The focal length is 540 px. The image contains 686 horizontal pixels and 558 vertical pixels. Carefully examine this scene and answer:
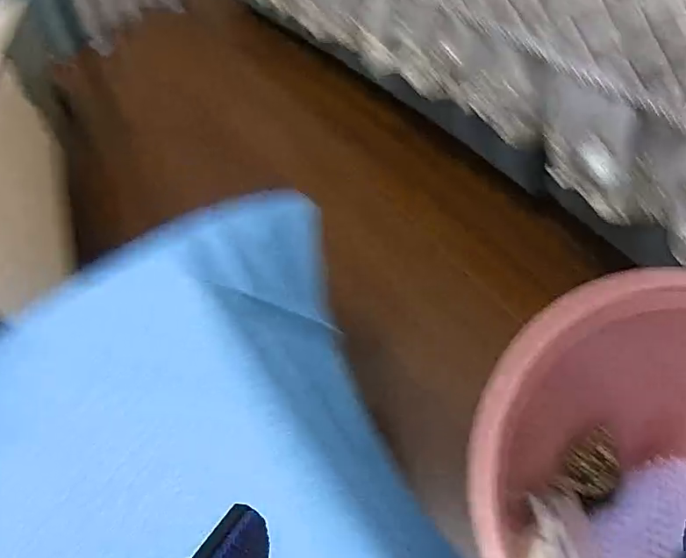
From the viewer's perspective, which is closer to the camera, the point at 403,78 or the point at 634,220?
the point at 634,220

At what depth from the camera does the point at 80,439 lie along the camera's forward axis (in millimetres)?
258

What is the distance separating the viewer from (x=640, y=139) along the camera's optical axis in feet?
1.363

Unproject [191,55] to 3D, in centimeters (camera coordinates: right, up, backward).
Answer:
(-44.3, 61.4, -136.7)

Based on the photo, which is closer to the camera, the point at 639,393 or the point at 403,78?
the point at 639,393

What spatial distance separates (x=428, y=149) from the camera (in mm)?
844

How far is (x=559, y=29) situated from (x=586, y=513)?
1.415 feet

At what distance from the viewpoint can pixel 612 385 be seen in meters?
0.328

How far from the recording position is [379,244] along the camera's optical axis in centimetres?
73.3

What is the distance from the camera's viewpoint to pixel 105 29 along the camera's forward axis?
178.1cm

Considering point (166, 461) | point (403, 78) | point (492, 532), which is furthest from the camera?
point (403, 78)

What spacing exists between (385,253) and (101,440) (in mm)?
514

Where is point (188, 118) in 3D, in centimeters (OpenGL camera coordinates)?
(-34.7, 34.7, -110.7)

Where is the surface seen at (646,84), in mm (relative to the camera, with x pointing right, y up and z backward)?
(238, 172, -376)

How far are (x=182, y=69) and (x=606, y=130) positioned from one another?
3.854 feet

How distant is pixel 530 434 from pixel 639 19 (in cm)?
33.5

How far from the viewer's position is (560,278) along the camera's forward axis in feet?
2.065

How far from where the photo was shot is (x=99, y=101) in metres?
1.348

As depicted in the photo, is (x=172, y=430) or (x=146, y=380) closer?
(x=172, y=430)

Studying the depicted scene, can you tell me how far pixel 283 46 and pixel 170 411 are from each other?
46.30 inches

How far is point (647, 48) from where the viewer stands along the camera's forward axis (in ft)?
1.172

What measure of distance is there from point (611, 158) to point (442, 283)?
0.276m

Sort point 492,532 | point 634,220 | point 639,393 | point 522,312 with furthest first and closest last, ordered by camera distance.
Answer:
1. point 522,312
2. point 634,220
3. point 639,393
4. point 492,532
